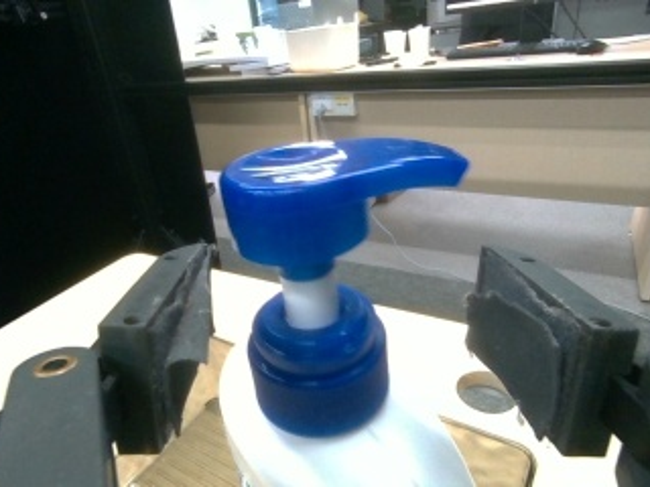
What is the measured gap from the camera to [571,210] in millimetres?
1976

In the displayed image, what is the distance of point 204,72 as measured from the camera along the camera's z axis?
1.752m

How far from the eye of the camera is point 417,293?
1.541 metres

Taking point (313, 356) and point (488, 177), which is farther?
point (488, 177)

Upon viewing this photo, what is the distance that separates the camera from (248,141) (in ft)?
5.945

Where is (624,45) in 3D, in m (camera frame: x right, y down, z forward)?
(0.882, -0.585, 1.341)

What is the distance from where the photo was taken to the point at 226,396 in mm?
132

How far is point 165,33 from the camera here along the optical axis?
1.222m

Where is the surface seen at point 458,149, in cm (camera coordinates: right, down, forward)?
(42.3, -30.2, 143.3)

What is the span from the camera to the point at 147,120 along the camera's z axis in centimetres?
136.6

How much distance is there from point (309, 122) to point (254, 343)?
5.246 ft

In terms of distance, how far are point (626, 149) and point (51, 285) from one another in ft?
5.633

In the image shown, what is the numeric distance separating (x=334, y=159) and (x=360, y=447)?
0.068 meters

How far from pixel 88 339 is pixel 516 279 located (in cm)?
52.5

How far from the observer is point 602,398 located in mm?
73

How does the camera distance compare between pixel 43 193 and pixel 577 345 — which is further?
pixel 43 193

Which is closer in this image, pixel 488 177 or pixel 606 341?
pixel 606 341

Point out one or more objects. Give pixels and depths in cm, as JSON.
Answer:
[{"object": "blue collar", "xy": [315, 366], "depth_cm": 10.0}]
